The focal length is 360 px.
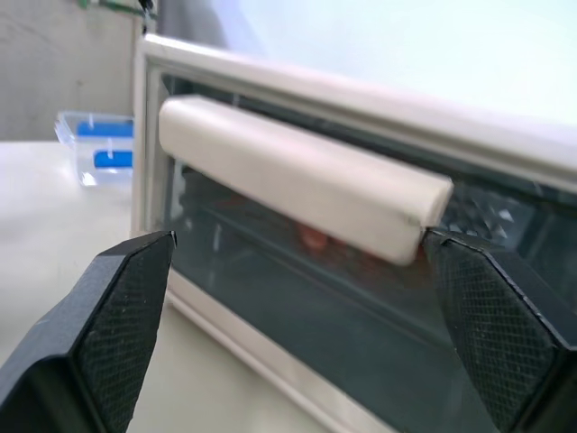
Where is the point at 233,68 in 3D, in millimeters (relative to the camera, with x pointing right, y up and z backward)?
(-27, 78, -187)

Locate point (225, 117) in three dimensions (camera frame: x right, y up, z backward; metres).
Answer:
(-0.027, 0.047, -0.168)

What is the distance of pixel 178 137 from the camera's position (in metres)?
0.179

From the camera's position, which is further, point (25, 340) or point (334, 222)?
point (334, 222)

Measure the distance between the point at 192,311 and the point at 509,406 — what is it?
0.231 meters

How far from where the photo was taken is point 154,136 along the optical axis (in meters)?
0.242

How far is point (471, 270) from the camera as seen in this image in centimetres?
7.8

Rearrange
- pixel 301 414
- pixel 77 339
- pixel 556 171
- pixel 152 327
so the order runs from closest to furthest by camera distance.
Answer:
1. pixel 77 339
2. pixel 152 327
3. pixel 556 171
4. pixel 301 414

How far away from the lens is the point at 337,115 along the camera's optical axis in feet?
0.540

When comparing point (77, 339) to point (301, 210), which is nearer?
point (77, 339)

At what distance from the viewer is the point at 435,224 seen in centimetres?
11.5

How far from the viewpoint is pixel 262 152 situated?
15.0 cm

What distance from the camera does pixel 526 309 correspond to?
62 millimetres

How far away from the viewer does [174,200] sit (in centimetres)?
28.6

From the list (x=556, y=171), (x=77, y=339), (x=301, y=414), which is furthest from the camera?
(x=301, y=414)

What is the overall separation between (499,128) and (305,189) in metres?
0.075

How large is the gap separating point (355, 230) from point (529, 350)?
0.237 feet

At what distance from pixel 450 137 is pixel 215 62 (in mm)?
129

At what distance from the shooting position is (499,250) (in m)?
0.076

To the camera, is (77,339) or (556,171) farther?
(556,171)

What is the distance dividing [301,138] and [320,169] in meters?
0.024

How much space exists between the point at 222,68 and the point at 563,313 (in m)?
0.182

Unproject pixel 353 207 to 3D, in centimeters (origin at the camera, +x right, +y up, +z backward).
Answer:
(2.5, 0.3, -12.7)
